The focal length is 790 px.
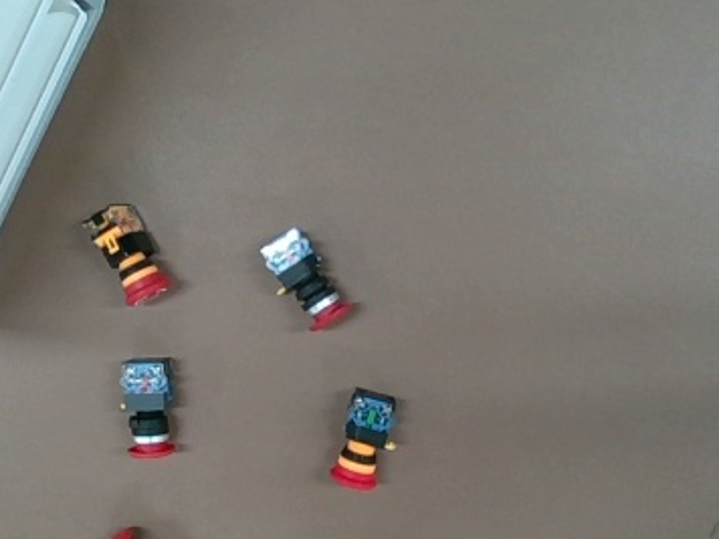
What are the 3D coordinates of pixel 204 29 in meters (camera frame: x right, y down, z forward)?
(-0.120, -0.185, 0.611)

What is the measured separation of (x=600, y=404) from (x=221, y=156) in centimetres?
36.4

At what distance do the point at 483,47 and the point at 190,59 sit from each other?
22.6 centimetres

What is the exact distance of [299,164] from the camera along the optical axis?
0.620 m

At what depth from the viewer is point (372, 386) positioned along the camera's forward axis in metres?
0.634

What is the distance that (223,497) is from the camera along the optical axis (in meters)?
0.638

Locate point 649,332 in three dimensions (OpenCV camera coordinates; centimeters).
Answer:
(23.1, 5.1, 63.6)

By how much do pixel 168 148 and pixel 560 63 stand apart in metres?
0.310

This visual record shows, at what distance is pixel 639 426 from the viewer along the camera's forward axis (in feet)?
2.103

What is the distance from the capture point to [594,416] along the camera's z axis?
0.640 metres

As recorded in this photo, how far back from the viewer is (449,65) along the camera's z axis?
61.8cm

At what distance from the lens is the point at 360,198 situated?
62.3 centimetres

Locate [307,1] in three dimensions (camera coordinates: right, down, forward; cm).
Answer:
(-4.0, -20.5, 61.2)

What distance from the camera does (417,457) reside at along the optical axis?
63.9 centimetres

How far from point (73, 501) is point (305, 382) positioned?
222 mm

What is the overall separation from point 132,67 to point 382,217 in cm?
22.7

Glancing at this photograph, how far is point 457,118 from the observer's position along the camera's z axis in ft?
2.037

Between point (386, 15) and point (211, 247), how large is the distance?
0.738 feet
